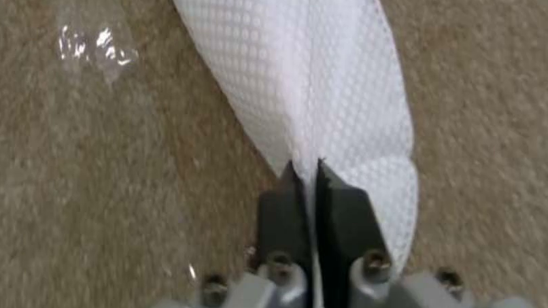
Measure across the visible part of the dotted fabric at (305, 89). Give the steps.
Physical size: about 7.7 cm
Opposite edges: (241, 122), (394, 45)
Size in the image = sqrt((394 - 241)^2 + (122 - 45)^2) = 171 px
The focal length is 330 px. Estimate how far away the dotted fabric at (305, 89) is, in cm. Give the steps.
Distance = focal length * physical size / size in the image = 330 * 7.7 / 171 = 14.9 cm
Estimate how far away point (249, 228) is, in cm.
14.6
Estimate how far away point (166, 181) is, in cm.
14.4
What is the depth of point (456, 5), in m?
0.173
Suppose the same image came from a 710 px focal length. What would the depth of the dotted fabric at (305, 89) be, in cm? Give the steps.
Distance = focal length * physical size / size in the image = 710 * 7.7 / 171 = 32.0 cm
